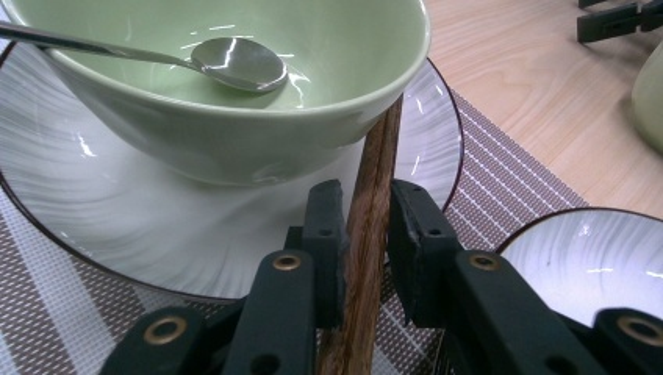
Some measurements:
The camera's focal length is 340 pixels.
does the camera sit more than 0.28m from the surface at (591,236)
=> No
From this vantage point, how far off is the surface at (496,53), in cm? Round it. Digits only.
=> 27
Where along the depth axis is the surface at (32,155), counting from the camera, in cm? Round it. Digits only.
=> 11
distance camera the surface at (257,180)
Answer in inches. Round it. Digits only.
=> 4
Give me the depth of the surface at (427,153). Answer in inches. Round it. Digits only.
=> 6
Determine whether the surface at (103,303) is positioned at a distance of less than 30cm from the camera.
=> Yes
